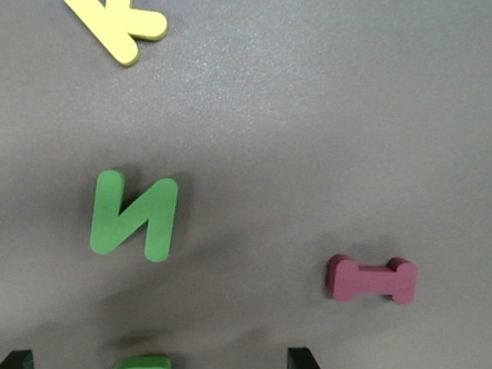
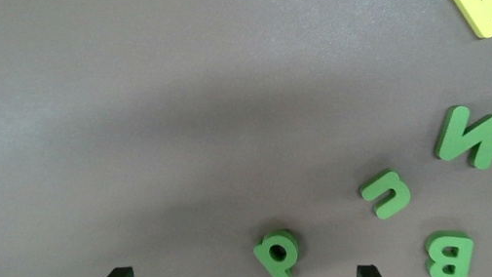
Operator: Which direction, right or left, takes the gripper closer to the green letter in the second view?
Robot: right
